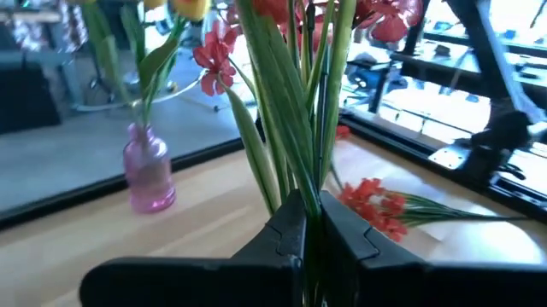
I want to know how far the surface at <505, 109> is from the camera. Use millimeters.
479 millimeters

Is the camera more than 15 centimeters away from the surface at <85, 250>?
yes

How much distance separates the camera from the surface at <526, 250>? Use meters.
0.432 meters

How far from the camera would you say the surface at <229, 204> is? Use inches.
18.0 inches

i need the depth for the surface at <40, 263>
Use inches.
12.9 inches

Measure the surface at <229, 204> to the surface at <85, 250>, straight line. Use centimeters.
20.2 centimeters

